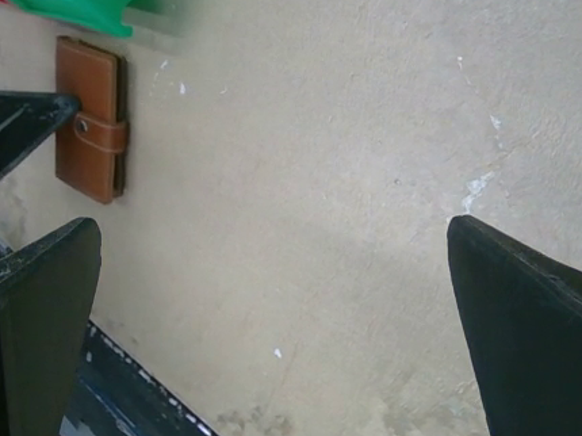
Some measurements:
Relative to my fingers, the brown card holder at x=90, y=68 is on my left.
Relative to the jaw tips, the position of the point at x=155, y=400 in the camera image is lower.
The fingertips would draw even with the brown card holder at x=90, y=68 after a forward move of 8.4in.
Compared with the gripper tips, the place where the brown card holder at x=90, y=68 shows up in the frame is higher.
